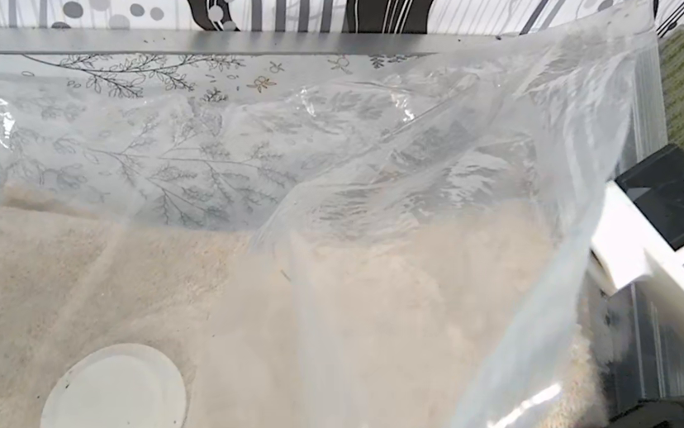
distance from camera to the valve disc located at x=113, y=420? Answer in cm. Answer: 26.3 cm.
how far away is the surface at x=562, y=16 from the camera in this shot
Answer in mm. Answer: 491 mm.
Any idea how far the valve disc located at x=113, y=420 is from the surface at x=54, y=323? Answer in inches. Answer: 2.2 in.
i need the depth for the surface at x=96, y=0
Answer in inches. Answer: 14.8 in.
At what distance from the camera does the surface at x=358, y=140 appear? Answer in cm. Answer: 37.4 cm.
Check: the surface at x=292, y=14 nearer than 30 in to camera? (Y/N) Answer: Y.
